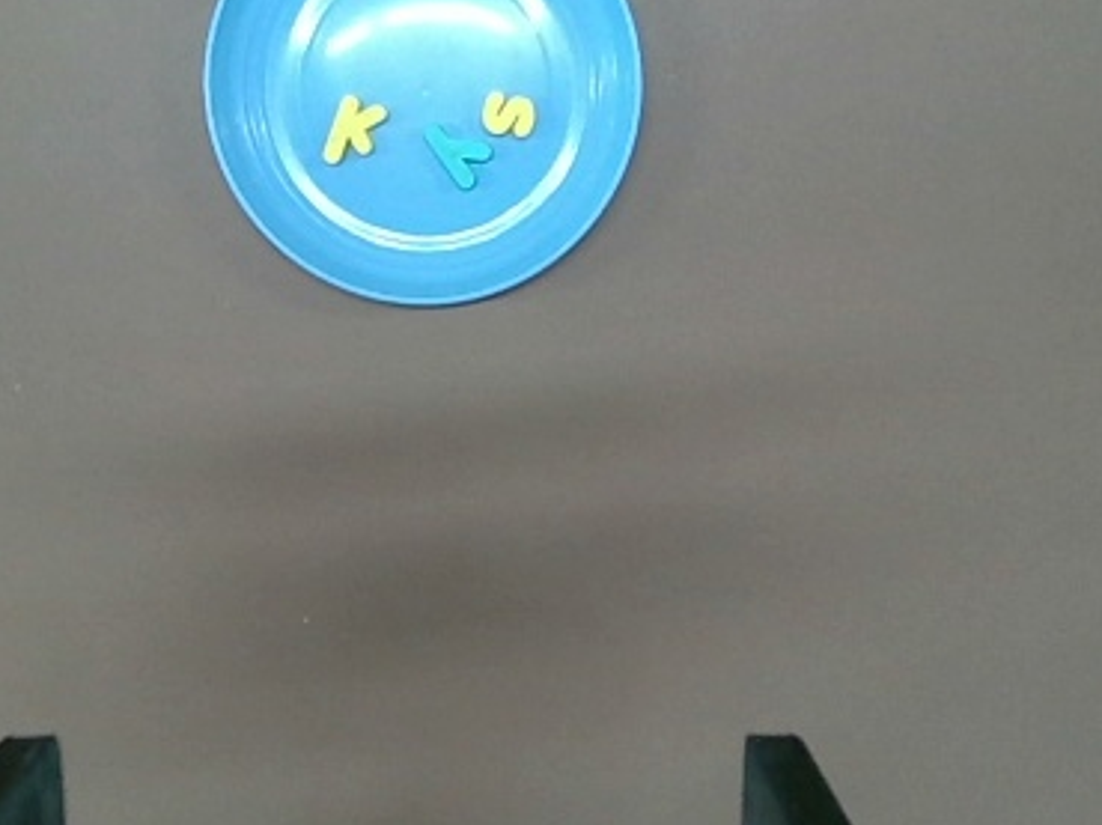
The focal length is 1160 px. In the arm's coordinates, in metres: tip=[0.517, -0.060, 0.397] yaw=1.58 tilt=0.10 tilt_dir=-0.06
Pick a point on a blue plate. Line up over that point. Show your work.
Blue plate: pixel (421, 52)
Going straight down, the gripper lands at: (463, 309)
Error right in the picture ~ -0.017 m
Error up in the picture ~ 0.119 m
Picture right, in the arm's axes = (cos(yaw), sin(yaw)) = (cos(1.58), sin(1.58)) = (-0.009, 1.000)
Picture up, in the arm's axes = (-sin(yaw), cos(yaw)) = (-1.000, -0.009)
Move = error right * picture right + error up * picture up = -0.017 * (-0.009, 1.000) + 0.119 * (-1.000, -0.009) = (-0.119, -0.018) m
Goal = tip + move = (0.517, -0.060) + (-0.119, -0.018) = (0.398, -0.078) m
Length of the move = sqrt((-0.119)**2 + (-0.018)**2) = 0.120 m
Lined up to begin with (within 0.02 m)? 0.120 >= 0.02, so no
